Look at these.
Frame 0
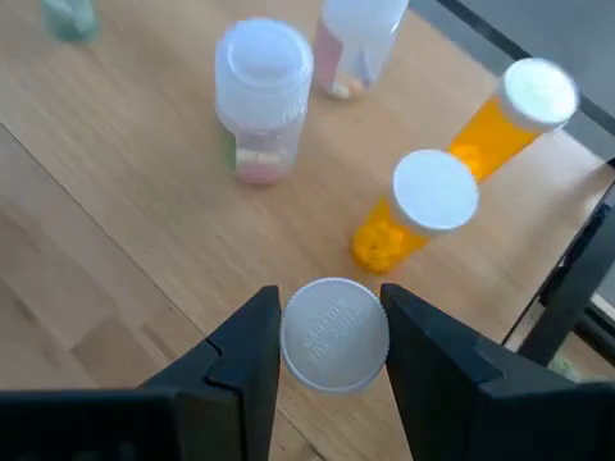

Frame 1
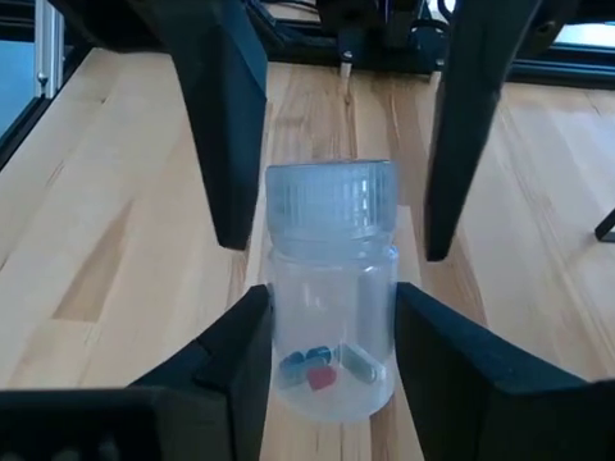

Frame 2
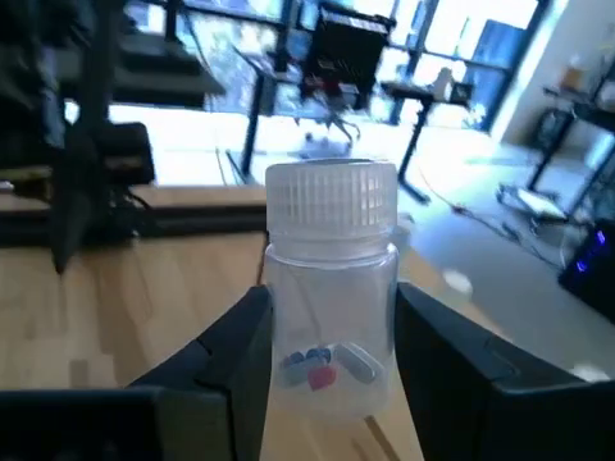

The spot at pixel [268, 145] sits 354.3 cm from the camera.
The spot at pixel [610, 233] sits 242.7 cm from the camera.
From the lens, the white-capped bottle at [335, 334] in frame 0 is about 9.4 cm away.
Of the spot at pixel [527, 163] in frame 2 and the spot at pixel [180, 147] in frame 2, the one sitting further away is the spot at pixel [527, 163] in frame 2.
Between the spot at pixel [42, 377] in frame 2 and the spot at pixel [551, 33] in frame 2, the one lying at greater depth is the spot at pixel [551, 33] in frame 2.
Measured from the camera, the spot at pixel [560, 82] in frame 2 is 310.8 cm away.
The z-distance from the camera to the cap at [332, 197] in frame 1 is 9.4 cm.
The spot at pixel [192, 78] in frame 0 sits 19.5 cm from the camera.
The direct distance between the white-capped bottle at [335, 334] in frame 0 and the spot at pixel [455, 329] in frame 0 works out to 2.7 cm.
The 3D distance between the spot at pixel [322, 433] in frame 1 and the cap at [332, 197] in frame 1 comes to 19.5 cm.
